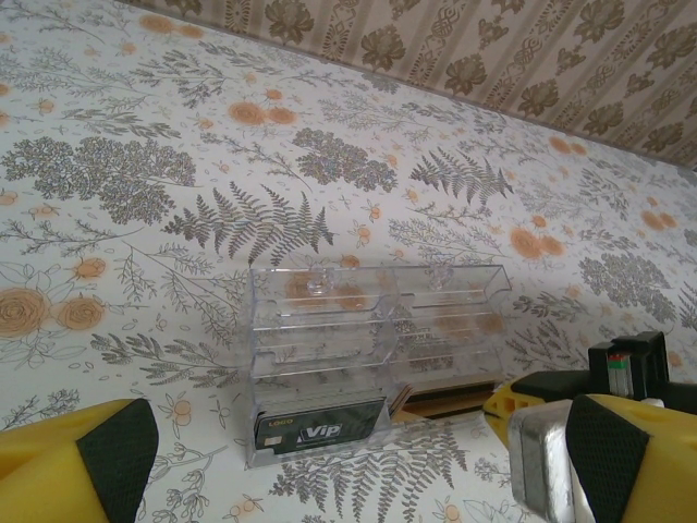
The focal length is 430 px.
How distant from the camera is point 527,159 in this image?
0.630 meters

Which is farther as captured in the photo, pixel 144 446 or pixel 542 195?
pixel 542 195

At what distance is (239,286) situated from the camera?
364 millimetres

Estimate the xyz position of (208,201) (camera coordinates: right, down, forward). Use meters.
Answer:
(-0.137, -0.058, 0.403)

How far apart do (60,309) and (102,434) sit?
285mm

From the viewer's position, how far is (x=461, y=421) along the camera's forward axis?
360 millimetres

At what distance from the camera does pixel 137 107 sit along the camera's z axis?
0.440 m

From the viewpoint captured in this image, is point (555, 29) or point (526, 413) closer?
point (526, 413)

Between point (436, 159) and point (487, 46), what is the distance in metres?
0.224

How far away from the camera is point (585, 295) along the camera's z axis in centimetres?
50.1

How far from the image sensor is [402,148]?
1.789ft

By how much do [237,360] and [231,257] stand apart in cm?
9.5

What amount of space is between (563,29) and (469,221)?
0.354 meters

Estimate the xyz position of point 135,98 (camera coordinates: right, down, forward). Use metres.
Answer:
(-0.230, -0.173, 0.446)

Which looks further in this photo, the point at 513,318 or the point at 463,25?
the point at 463,25

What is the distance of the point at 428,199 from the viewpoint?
50.5cm

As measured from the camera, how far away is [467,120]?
636 millimetres

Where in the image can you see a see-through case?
(370, 316)
